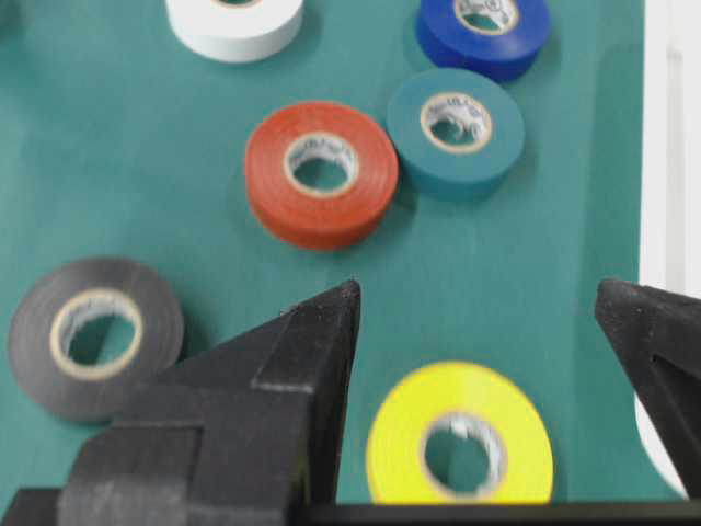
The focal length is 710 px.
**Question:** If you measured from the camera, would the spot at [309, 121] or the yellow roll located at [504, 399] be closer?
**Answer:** The yellow roll located at [504, 399].

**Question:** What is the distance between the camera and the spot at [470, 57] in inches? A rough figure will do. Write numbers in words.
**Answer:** Fifteen inches.

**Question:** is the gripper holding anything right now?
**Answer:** no, its black fingers are open and nothing is gripped between them.

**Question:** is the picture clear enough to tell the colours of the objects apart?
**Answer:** yes, it's a bit soft but the colours are easy to tell apart.

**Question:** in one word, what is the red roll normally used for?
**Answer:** taping

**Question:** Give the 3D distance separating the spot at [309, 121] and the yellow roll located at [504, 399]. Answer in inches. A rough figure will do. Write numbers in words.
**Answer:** Six inches.

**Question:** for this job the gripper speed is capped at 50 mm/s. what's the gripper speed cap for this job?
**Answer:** the gripper speed is capped at 50 mm/s.

